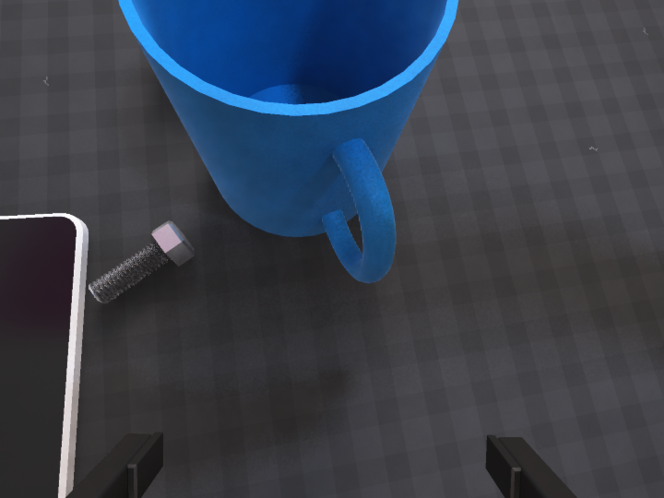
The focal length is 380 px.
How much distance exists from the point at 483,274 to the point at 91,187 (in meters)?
0.204

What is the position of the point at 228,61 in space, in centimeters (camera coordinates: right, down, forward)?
(-4.7, -8.5, 17.1)

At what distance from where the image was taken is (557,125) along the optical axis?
22.0 centimetres

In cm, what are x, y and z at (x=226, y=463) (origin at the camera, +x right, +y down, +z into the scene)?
(-4.6, 9.4, 16.6)

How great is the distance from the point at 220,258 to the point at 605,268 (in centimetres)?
20.1

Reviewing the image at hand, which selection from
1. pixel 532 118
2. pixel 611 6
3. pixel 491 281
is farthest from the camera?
pixel 611 6

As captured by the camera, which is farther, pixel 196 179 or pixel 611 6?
pixel 611 6

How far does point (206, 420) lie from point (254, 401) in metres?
0.022

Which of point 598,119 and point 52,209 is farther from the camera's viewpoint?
point 598,119

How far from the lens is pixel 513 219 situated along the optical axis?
0.204 metres

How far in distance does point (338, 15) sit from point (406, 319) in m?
0.140

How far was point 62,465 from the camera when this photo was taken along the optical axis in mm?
154

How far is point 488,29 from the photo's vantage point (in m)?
0.233

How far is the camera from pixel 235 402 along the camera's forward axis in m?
0.172

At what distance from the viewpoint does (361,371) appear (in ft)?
0.589

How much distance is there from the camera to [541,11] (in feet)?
0.786

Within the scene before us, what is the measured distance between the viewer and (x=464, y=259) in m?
0.197
